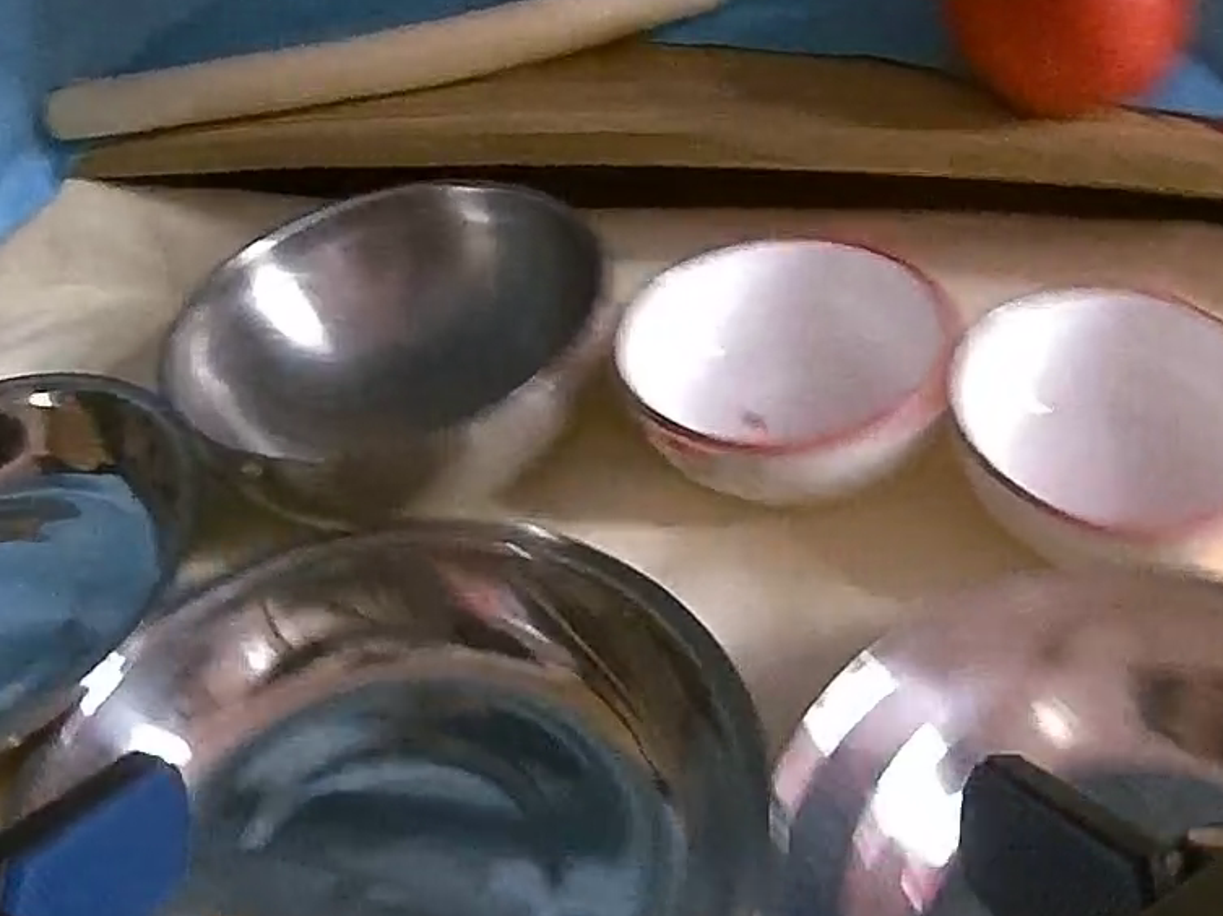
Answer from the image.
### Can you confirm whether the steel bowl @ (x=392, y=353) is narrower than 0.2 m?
Yes.

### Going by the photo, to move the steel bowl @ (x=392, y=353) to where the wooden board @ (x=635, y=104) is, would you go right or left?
Right.

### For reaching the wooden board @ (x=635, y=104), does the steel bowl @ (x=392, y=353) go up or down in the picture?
Up.

